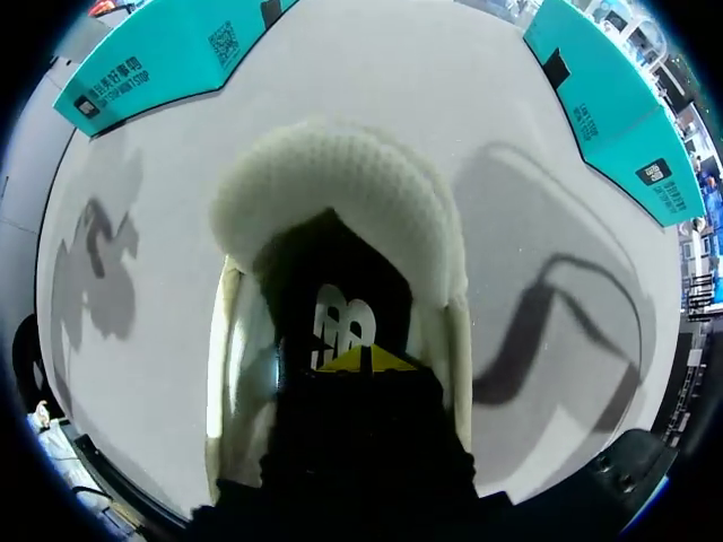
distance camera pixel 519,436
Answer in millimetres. 130
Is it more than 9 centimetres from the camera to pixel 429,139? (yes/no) Yes
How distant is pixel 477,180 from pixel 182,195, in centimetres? 23.2
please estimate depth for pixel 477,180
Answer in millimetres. 157
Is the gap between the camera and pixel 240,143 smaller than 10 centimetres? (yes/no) No
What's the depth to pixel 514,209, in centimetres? 15.5
